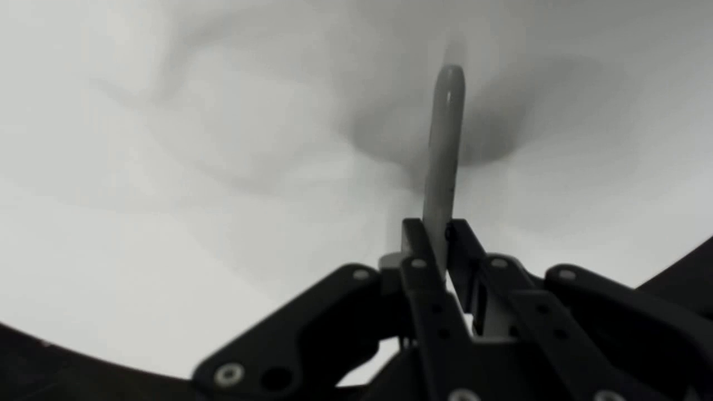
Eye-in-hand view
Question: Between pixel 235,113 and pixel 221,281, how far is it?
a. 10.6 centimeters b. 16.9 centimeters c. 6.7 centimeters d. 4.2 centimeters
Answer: a.

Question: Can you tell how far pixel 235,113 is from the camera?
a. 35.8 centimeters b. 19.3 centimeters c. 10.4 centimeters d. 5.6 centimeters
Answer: b.

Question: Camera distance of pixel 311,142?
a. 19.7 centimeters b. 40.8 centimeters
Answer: a.

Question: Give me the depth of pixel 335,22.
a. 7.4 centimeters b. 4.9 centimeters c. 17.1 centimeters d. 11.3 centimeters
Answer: c.

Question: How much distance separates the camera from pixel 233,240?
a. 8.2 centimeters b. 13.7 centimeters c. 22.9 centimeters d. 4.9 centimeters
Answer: c.

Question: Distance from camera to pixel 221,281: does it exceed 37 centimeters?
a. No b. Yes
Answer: a.

